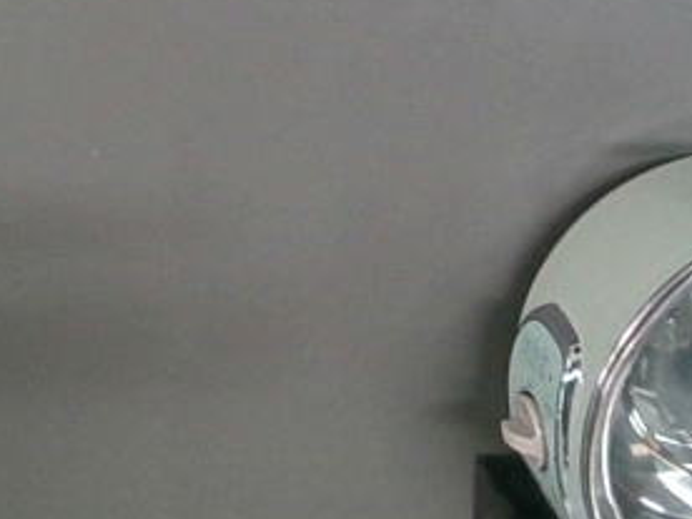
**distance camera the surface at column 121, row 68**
Approx. 54.2 cm

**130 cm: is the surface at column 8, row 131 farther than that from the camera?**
No

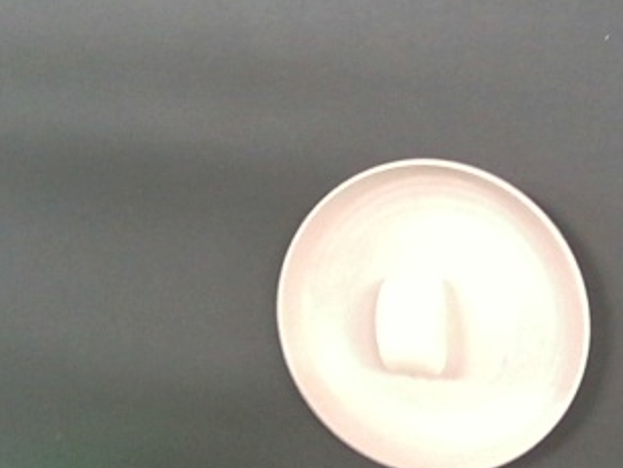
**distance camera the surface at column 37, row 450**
Approx. 63.6 cm

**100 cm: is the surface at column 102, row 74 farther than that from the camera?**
No

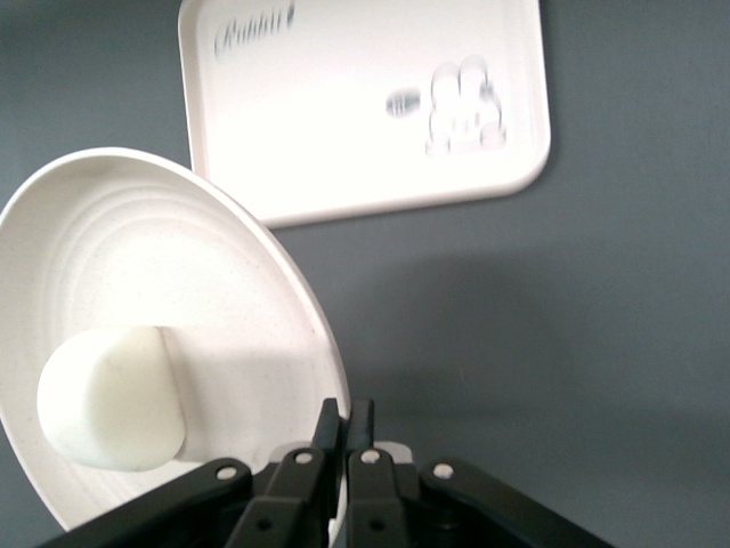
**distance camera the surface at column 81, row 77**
Approx. 45.5 cm

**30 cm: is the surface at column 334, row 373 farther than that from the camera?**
No

